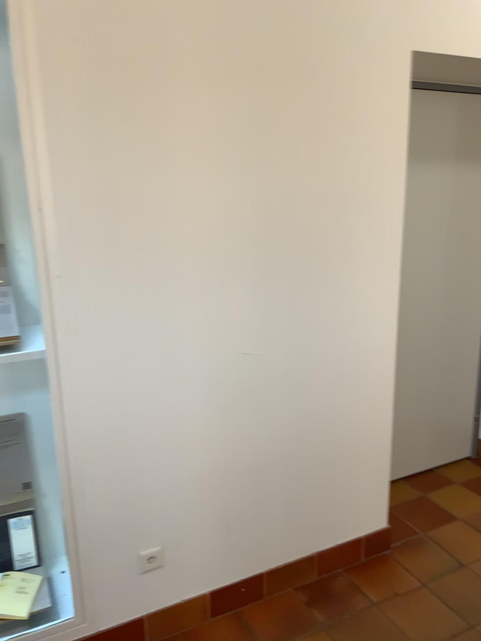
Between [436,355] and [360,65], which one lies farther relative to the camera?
[436,355]

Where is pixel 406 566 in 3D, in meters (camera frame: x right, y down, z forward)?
(0.72, 1.10, 2.31)

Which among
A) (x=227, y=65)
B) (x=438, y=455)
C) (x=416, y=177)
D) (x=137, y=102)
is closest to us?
(x=137, y=102)

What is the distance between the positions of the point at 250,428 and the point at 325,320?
0.51m

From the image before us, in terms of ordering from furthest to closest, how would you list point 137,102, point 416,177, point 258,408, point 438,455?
point 438,455 → point 416,177 → point 258,408 → point 137,102

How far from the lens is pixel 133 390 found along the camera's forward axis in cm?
176

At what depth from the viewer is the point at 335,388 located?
2162 mm

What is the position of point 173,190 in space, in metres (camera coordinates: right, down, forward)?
(-0.21, -0.39, 1.69)

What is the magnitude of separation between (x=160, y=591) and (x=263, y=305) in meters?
1.12

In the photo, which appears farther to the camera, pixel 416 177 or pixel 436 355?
pixel 436 355

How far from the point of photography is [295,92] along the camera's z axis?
1816 millimetres

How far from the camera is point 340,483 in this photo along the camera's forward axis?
7.48ft

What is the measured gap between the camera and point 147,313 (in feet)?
5.68

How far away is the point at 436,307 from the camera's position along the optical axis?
2.90m

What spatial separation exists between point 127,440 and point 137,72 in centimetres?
116

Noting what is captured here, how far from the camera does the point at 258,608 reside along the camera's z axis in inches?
82.2

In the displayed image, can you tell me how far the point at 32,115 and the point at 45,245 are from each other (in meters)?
0.36

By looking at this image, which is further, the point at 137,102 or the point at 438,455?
the point at 438,455

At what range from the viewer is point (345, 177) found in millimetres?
1980

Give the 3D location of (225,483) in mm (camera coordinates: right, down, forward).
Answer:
(-53, 641, 2006)

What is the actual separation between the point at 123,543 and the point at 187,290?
2.99ft

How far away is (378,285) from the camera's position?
2160 mm

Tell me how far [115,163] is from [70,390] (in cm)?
71
